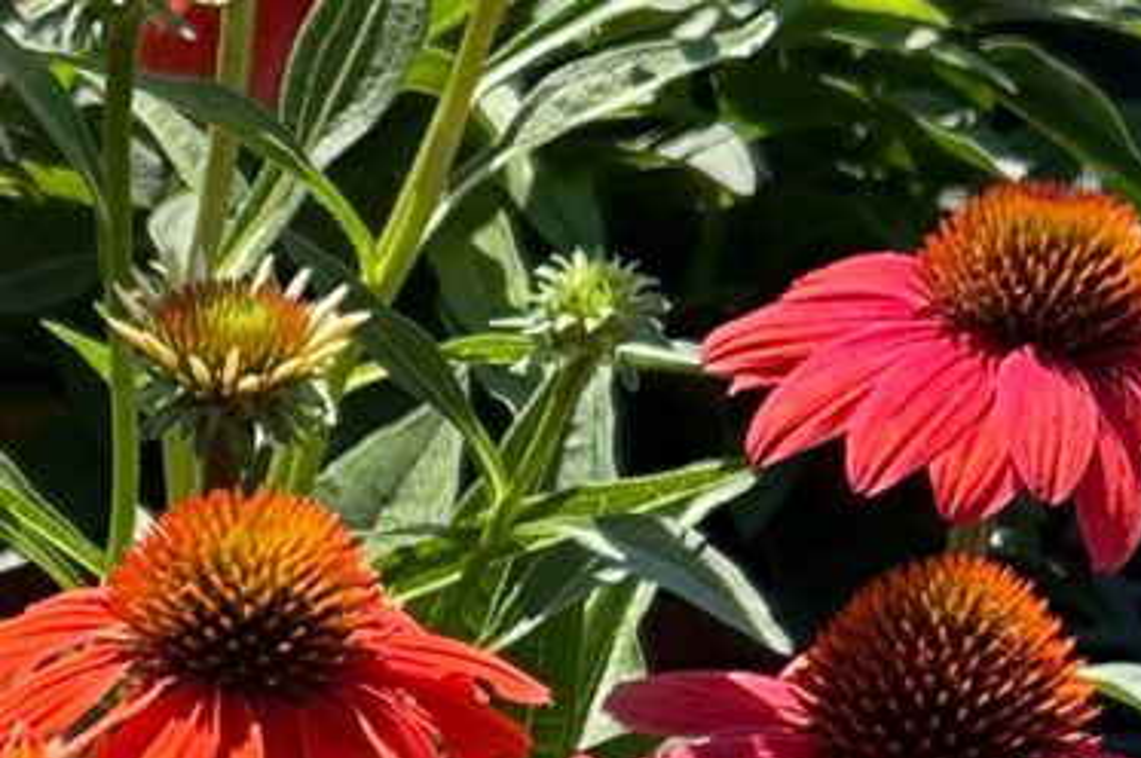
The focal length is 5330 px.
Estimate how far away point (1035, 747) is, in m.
0.639
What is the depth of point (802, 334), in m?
0.664
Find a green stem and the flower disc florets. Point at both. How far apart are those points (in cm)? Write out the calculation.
Green stem: pixel (120, 276), depth ~ 65.8 cm
Flower disc florets: pixel (946, 692), depth ~ 63.5 cm
Offset across the image ~ 11.3 cm
Depth offset = 65.8 - 63.5 = 2.3 cm
Total distance = sqrt(offset across the image**2 + depth offset**2) = sqrt(11.3**2 + 2.3**2) = 11.5 cm
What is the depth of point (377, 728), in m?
0.608
